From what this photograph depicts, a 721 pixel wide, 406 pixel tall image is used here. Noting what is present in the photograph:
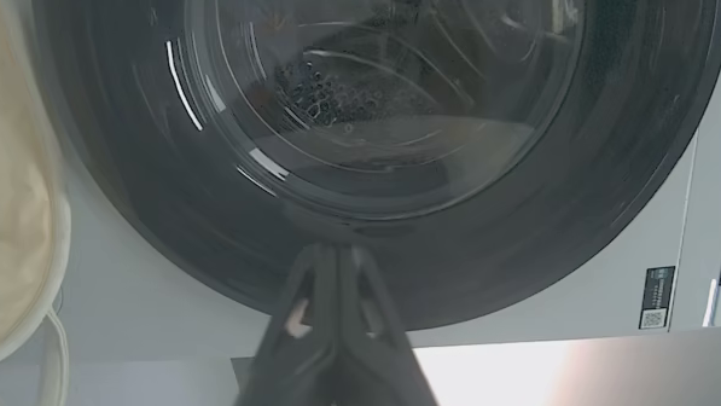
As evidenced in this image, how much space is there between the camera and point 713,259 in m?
0.522

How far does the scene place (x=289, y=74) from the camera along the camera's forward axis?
1.615ft

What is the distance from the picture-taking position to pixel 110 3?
423mm

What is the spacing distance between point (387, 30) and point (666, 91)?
209 millimetres

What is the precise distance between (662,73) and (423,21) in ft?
0.582

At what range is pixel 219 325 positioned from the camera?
1.961 feet

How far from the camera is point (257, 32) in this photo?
477 mm

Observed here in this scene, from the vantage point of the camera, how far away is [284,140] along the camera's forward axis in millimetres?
512

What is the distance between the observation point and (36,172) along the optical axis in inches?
18.74

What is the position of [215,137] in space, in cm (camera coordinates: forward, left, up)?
(49.5, 12.3, 5.5)

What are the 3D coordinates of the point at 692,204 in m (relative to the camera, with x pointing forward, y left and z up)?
(0.496, -0.274, -0.001)

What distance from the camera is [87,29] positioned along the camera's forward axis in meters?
0.425

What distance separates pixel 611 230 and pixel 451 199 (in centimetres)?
12.6

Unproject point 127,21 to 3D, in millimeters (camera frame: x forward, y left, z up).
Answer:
(433, 174, 135)

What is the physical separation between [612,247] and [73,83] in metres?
0.461

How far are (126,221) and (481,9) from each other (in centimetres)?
36.4

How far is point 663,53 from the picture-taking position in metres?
0.407

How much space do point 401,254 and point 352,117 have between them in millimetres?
122
